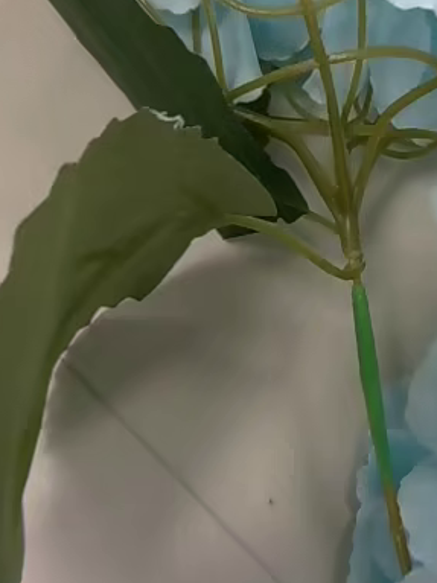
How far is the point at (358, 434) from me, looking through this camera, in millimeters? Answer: That's 157 mm.
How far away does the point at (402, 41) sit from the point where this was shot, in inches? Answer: 4.5 in.
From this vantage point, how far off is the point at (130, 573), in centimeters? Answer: The camera is 14.5 cm from the point at (130, 573).
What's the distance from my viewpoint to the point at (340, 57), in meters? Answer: Somewhere near 0.110 m.
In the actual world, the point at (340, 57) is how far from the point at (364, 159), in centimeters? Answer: It comes to 2.6 cm.
